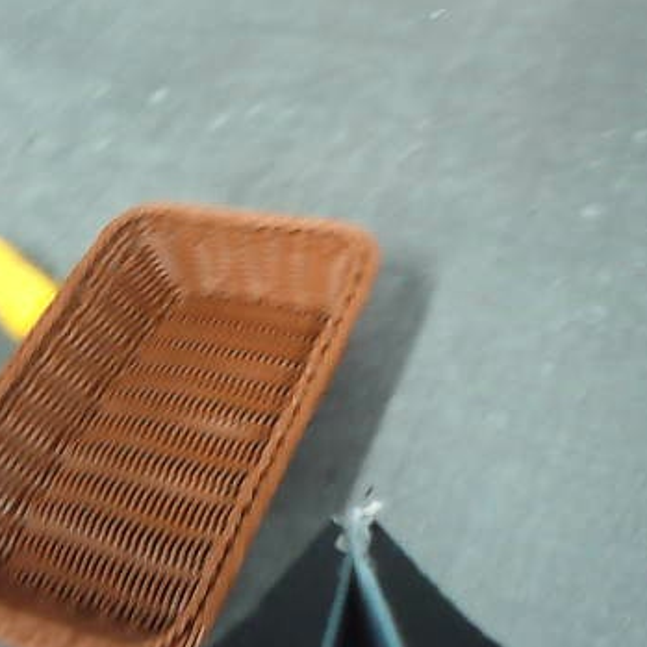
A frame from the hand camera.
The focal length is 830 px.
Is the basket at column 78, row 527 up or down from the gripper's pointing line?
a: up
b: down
b: down
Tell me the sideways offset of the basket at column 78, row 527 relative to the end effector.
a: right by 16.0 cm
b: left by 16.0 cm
b: left by 16.0 cm
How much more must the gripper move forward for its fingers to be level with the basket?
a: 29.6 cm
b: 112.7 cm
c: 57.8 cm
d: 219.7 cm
a: 29.6 cm
